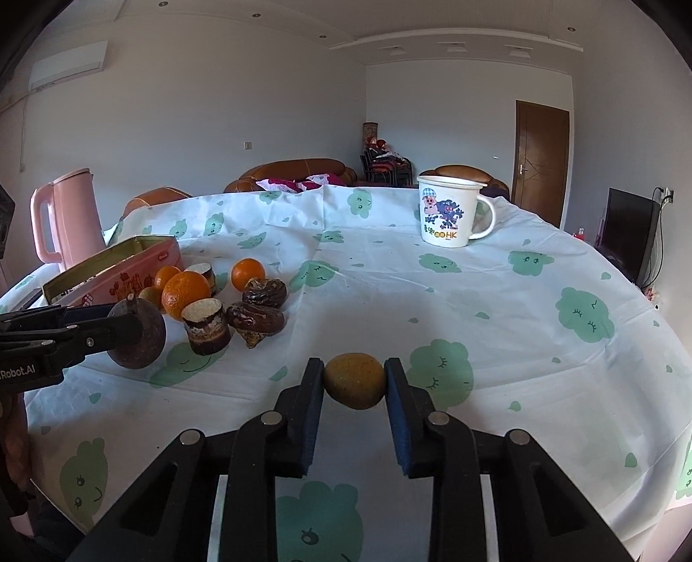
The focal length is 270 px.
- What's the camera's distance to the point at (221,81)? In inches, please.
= 84.0
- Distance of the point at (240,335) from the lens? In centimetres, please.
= 19.5
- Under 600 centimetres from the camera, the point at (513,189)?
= yep
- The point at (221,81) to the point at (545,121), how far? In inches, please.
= 169.8
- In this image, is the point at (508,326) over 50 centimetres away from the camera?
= nope
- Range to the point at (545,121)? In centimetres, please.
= 270.2
